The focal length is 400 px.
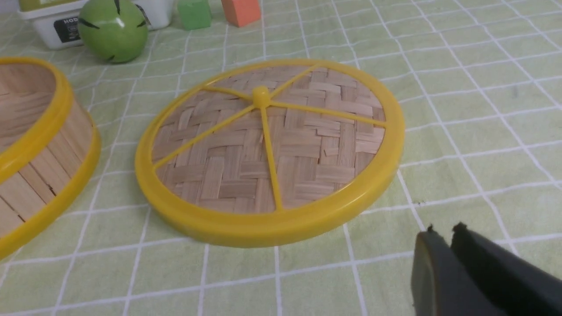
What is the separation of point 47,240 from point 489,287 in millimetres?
314

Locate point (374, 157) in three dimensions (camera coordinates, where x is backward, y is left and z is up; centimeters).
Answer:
(-28.5, -6.1, 0.5)

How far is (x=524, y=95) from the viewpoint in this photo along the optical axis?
344 millimetres

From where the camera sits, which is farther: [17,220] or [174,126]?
[174,126]

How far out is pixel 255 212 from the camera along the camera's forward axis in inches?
10.35

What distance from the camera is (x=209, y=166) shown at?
29.5cm

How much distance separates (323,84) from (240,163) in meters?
0.12

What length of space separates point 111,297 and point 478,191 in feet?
0.84

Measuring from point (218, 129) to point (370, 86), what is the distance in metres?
0.14

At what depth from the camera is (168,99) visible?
1.387ft

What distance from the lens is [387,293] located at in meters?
0.23

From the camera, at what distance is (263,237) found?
0.845 ft

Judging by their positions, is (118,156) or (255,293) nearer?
(255,293)

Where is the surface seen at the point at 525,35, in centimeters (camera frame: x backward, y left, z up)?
(-41.2, -24.4, 13.4)

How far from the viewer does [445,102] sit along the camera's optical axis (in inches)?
13.84

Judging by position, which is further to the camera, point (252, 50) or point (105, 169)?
point (252, 50)

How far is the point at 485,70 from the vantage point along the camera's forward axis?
37.8 cm
